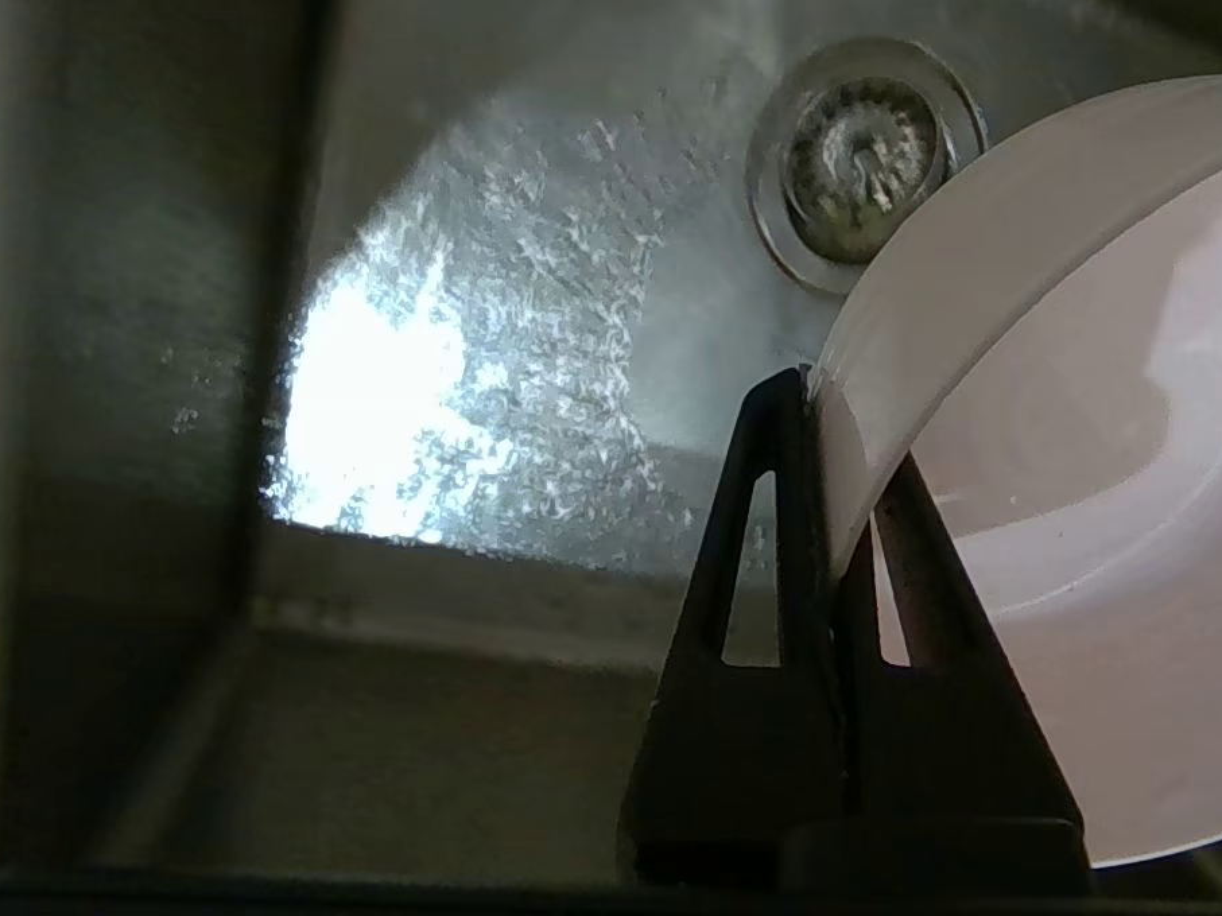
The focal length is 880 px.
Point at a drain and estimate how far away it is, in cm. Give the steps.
Location: (865, 162)
Edge pixels: (764, 239), (936, 59)
Size in pixels = √((936 - 764)² + (239 - 59)²) = 249 px
Physical size ≈ 11.8 cm
Distance = focal length · physical size / size in pixels = 880 · 11.8 / 249 = 41.7 cm
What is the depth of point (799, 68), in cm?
40.0
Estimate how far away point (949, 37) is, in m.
0.411
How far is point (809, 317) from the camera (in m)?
0.436
